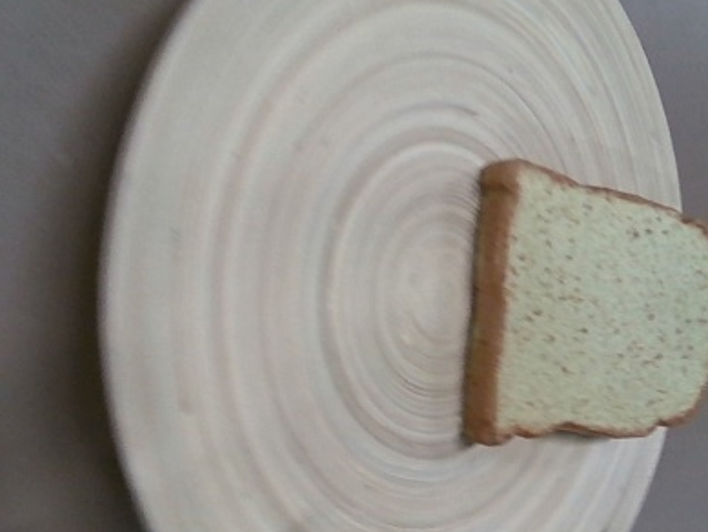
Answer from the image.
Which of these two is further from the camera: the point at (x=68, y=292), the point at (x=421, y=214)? point at (x=421, y=214)
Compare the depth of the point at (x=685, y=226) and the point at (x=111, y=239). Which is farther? point at (x=685, y=226)
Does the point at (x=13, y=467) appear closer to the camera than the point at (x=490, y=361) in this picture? yes
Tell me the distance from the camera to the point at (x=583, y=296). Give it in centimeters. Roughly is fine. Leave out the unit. 30
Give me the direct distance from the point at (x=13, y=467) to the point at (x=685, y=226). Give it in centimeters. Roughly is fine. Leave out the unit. 30
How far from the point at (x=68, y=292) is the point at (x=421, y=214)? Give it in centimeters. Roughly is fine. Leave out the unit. 13
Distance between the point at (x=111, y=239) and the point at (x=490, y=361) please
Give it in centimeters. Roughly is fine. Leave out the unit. 17
